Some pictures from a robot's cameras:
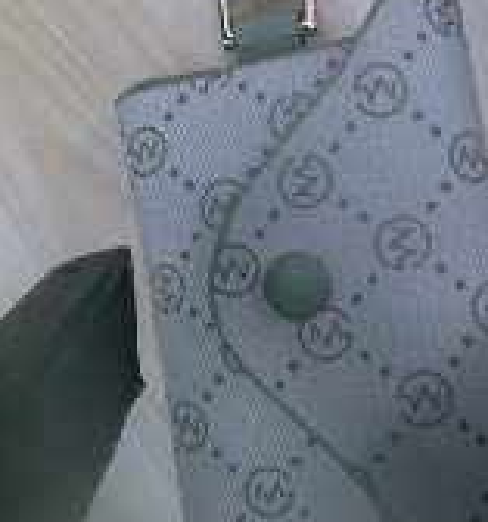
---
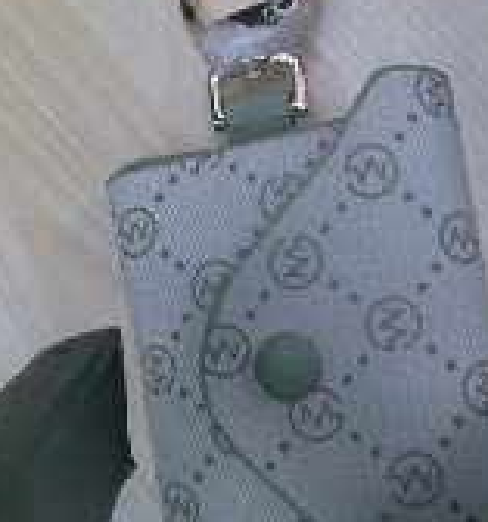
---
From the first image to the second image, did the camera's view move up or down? Up
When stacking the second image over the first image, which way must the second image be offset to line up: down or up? Up
